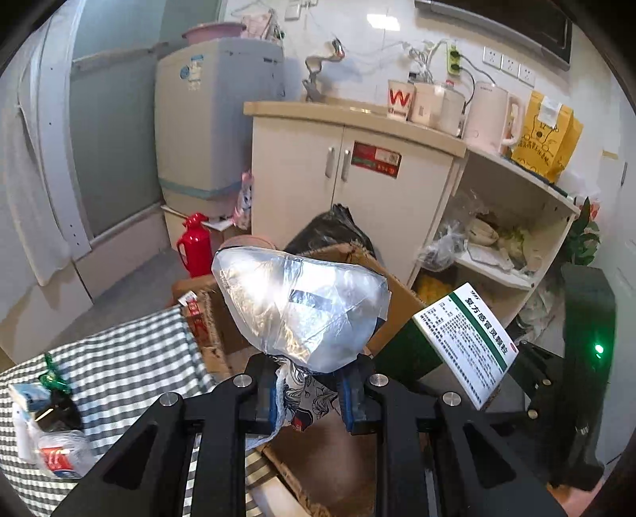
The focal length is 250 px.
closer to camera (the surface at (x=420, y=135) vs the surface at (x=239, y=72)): The surface at (x=420, y=135)
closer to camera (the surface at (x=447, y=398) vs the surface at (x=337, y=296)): The surface at (x=447, y=398)
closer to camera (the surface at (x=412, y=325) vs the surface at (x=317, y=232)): The surface at (x=412, y=325)
